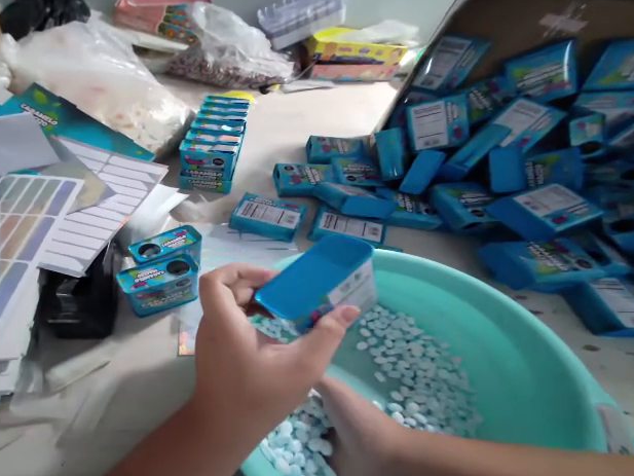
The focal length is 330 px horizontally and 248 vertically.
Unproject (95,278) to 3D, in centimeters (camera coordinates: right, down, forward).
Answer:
(-23.1, 5.7, 29.7)

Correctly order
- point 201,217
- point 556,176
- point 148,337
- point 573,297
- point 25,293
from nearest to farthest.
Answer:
1. point 25,293
2. point 148,337
3. point 201,217
4. point 573,297
5. point 556,176

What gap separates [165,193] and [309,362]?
34.2 cm

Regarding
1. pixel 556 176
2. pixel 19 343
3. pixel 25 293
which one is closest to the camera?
pixel 19 343

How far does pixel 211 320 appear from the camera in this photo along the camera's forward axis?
0.589 ft

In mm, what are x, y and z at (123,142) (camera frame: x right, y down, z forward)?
(-274, -188, 427)

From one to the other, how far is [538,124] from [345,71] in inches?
19.22

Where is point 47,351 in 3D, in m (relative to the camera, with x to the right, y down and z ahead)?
(-0.272, 0.157, 0.265)

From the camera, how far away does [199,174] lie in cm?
48.2

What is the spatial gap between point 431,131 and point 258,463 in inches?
25.04

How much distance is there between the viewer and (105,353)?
0.943ft

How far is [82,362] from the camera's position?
267 millimetres

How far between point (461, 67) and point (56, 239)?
71.3cm

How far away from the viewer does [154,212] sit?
0.381m

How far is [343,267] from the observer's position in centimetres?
21.1

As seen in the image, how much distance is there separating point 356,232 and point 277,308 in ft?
1.055

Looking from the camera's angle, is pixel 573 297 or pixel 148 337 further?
pixel 573 297

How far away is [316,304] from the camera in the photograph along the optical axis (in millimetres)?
200

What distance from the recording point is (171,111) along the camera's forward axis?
1.620 ft

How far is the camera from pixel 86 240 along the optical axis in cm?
30.7

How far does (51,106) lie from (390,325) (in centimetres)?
58.6

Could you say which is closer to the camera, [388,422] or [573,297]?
[388,422]
